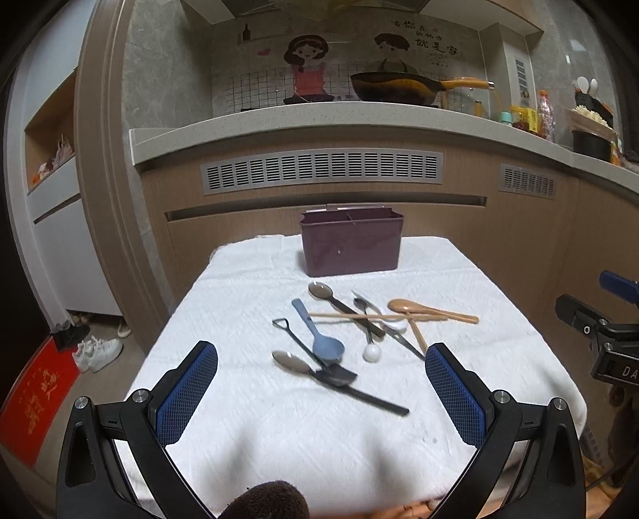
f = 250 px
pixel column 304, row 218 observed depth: 44.0 cm
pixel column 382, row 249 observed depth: 43.9 cm
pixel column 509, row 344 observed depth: 25.8 cm
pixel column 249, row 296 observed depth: 41.2 cm
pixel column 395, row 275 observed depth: 44.5 cm
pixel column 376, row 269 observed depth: 45.8 cm
